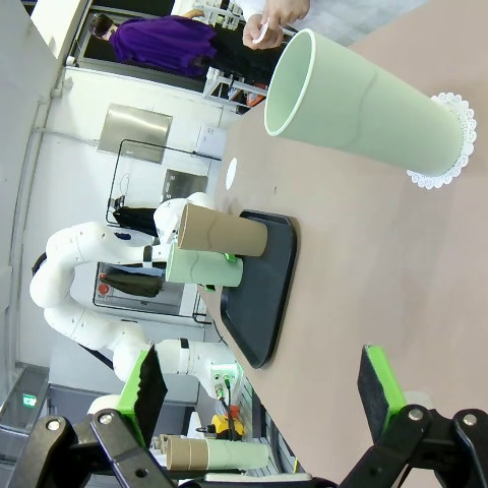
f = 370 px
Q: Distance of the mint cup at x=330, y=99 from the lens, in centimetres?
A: I'd estimate 22.6 cm.
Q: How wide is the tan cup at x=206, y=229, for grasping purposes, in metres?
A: Something like 0.070 m.
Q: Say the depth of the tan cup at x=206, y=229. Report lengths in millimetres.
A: Approximately 639 mm.
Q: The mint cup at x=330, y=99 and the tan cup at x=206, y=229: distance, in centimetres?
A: Around 43.9 cm, point to point.
